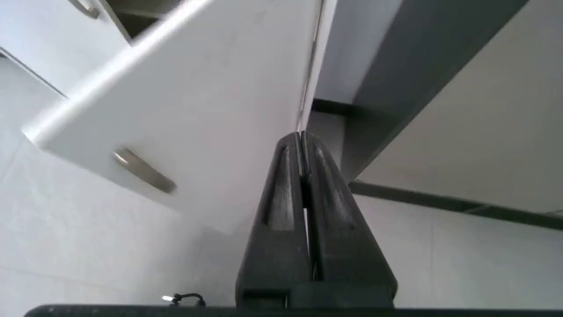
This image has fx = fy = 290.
Operator: the camera and the point at 346,123 less than 700 millimeters apart?
Robot: No.
